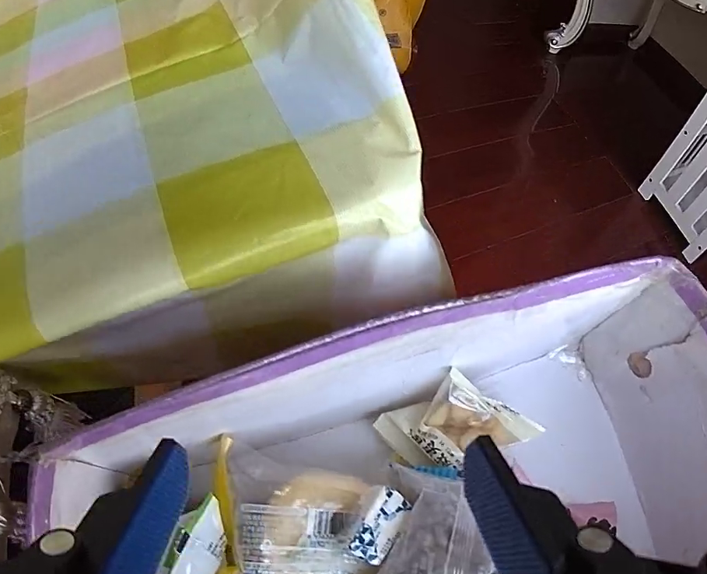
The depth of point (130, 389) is 10 inches.
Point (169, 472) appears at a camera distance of 4 inches.
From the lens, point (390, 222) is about 7 inches away.
